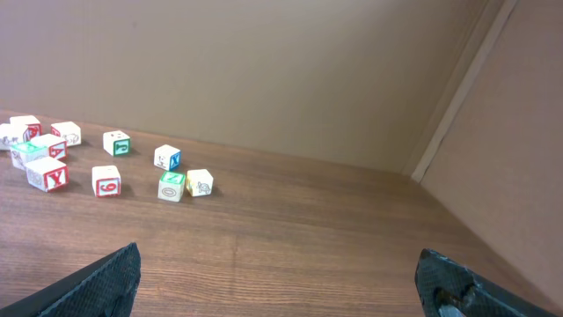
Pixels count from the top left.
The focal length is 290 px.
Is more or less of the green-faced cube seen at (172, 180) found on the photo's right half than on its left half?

less

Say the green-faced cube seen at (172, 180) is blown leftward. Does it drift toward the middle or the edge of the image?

the edge

